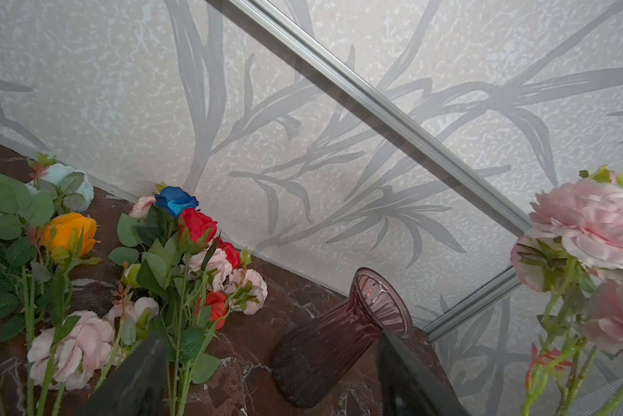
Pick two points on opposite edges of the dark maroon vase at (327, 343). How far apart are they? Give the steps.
Physical size ≈ 22.3 cm
Opposite edges: (276, 383), (396, 292)
Apparent size = √((396 - 276)² + (383 - 292)²) = 151 px
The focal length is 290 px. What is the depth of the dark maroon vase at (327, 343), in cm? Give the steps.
Depth = focal length · physical size / apparent size = 290 · 22.3 / 151 = 42.8 cm
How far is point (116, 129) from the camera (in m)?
0.512
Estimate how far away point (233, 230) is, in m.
0.642
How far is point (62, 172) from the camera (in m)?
0.427
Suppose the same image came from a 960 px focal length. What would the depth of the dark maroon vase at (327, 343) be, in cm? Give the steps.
Depth = focal length · physical size / apparent size = 960 · 22.3 / 151 = 141.8 cm
